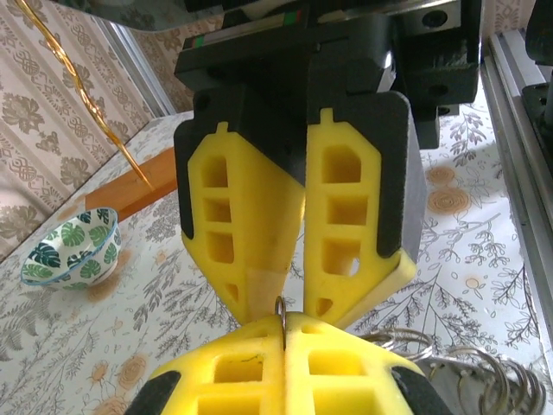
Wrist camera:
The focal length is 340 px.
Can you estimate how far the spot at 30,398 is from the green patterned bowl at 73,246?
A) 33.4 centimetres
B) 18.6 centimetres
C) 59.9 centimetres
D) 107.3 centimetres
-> B) 18.6 centimetres
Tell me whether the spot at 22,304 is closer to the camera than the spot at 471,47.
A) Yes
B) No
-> B) No
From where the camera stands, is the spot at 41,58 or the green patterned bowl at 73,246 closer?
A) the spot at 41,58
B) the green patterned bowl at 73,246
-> B) the green patterned bowl at 73,246
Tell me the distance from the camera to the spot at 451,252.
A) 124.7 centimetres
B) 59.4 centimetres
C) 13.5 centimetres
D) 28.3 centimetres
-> D) 28.3 centimetres
